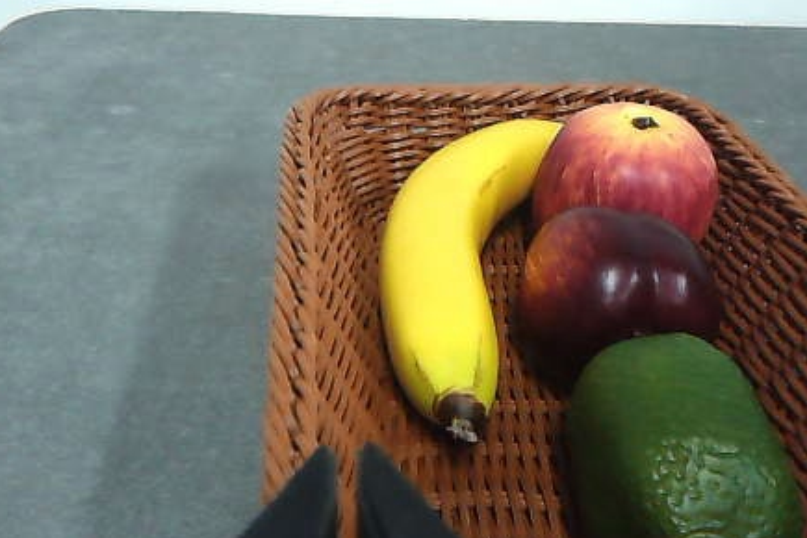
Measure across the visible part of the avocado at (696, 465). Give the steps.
Actual span: about 6.0 cm
Edge pixels: (565, 468), (791, 463)
Apparent span = sqrt((791 - 565)^2 + (468 - 463)^2) = 226 px
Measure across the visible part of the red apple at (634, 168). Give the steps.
Actual span: about 6.7 cm
Edge pixels: (542, 160), (719, 176)
Apparent span = sqrt((719 - 542)^2 + (176 - 160)^2) = 178 px
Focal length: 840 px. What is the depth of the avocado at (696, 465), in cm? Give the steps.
Distance from the camera = focal length * actual span / apparent span = 840 * 6.0 / 226 = 22.3 cm
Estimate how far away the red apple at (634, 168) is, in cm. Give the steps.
Distance from the camera = focal length * actual span / apparent span = 840 * 6.7 / 178 = 31.6 cm
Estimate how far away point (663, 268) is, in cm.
27.1
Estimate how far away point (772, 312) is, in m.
0.297
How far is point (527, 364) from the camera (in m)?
0.309
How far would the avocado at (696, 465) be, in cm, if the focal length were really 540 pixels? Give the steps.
Distance from the camera = focal length * actual span / apparent span = 540 * 6.0 / 226 = 14.3 cm
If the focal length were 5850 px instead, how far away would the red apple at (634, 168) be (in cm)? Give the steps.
Distance from the camera = focal length * actual span / apparent span = 5850 * 6.7 / 178 = 220.2 cm
